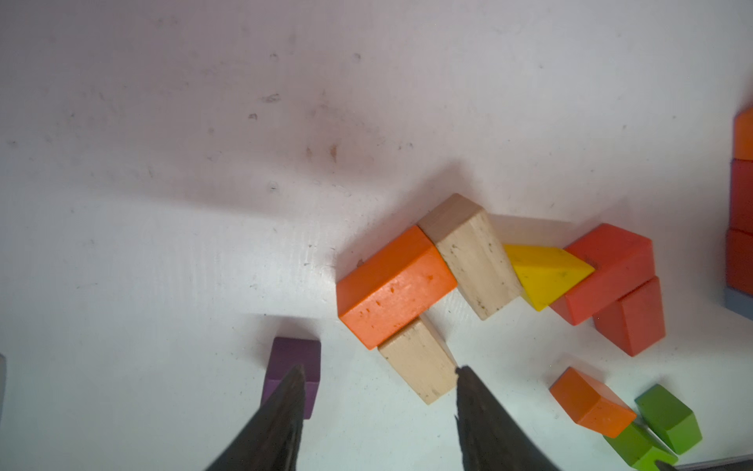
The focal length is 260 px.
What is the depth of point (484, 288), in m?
0.143
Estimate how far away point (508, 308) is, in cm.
19.2
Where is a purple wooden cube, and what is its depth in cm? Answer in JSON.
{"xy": [294, 352], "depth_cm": 15.7}
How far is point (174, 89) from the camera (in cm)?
11.2
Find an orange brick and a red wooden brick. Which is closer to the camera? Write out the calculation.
Orange brick: at (385, 293), depth ≈ 13.3 cm
Red wooden brick: at (631, 321), depth ≈ 17.7 cm
Comparison: 13.3 < 17.7
Answer: orange brick
